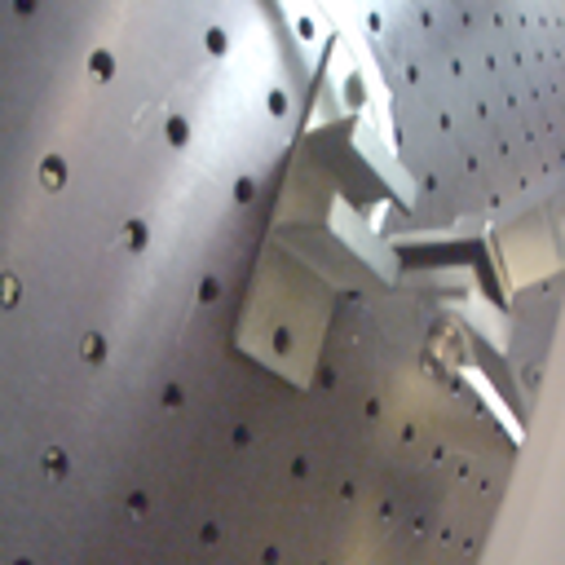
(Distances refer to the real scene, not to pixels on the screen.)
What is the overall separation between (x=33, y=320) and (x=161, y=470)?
45 mm

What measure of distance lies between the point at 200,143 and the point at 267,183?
0.075 feet

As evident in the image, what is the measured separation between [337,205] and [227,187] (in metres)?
0.033

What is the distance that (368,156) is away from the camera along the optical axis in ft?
0.407

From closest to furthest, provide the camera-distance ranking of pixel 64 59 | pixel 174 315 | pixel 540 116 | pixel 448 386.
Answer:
pixel 64 59 → pixel 174 315 → pixel 448 386 → pixel 540 116

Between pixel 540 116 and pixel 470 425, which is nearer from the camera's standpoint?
pixel 470 425

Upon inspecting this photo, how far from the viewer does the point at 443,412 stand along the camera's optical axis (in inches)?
7.53

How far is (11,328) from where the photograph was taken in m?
0.096

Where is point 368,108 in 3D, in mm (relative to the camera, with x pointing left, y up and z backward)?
(-28, 45, -152)

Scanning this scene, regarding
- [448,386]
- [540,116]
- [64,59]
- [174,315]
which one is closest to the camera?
[64,59]

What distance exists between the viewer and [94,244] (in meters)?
0.108

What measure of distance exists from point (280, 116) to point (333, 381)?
0.068 meters

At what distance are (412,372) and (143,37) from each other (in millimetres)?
133

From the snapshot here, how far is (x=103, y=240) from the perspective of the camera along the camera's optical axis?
109 millimetres

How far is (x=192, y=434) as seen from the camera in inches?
4.89

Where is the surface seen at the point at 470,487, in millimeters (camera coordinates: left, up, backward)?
(-90, -74, -207)

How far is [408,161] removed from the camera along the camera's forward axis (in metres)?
0.172

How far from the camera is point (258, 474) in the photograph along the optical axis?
13.7 centimetres

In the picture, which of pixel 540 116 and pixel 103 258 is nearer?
pixel 103 258

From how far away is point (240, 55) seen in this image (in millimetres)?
130

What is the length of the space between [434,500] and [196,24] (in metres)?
0.171

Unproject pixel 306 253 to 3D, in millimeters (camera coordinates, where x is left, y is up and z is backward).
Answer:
(-6, 7, -135)

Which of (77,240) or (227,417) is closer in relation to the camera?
(77,240)
